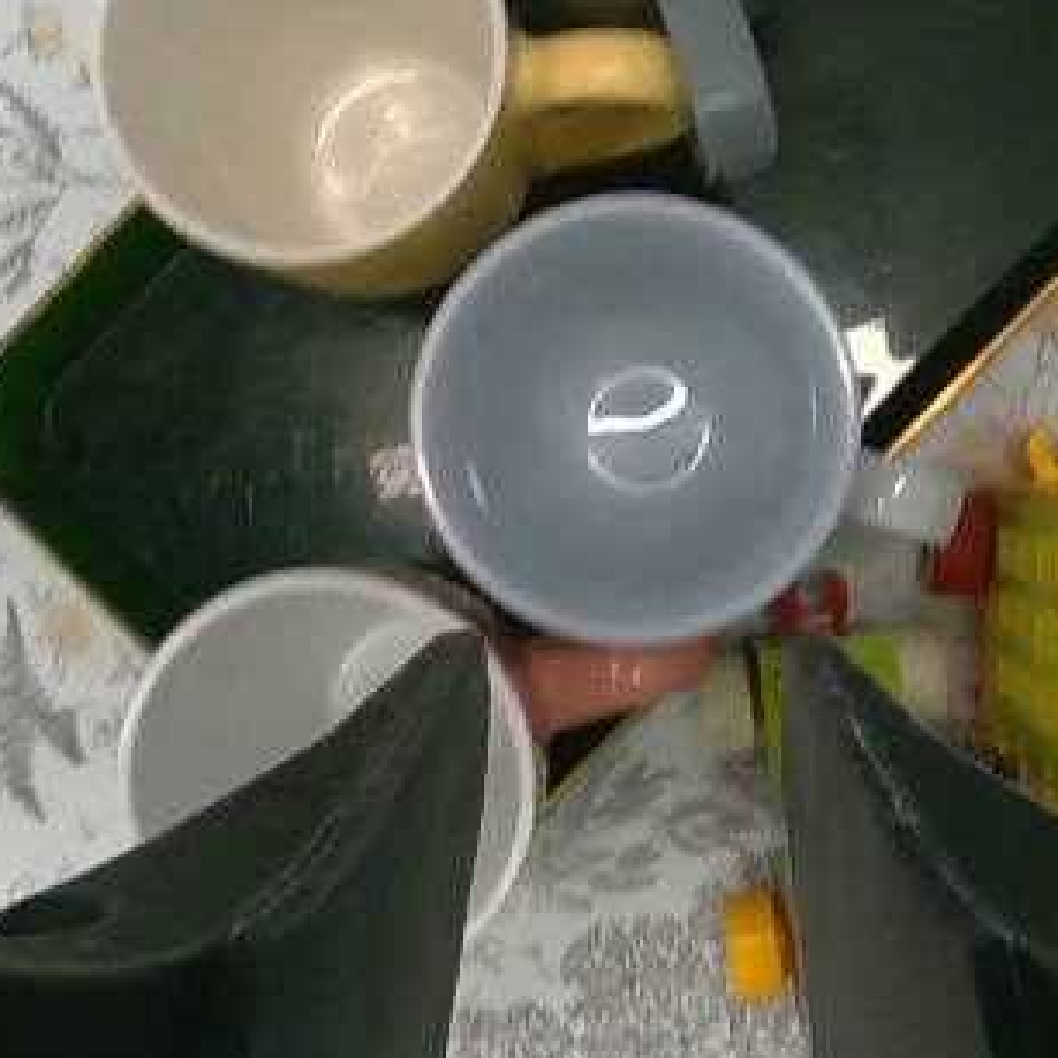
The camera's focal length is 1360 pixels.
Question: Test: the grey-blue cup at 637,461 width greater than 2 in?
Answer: yes

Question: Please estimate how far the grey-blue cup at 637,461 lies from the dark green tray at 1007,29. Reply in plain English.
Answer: ~5.9 in

